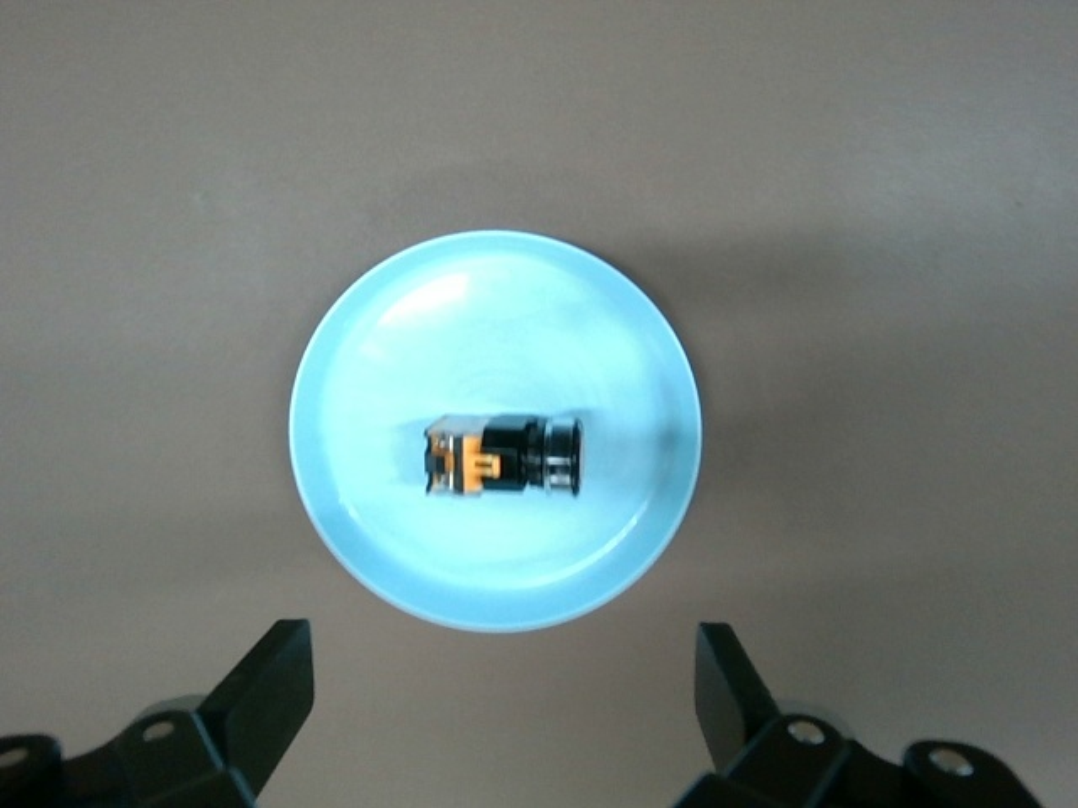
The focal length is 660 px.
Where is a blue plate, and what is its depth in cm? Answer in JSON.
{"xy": [492, 320], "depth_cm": 29.3}
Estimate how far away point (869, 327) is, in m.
0.302
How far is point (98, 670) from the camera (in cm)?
33.6
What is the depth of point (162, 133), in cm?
28.2
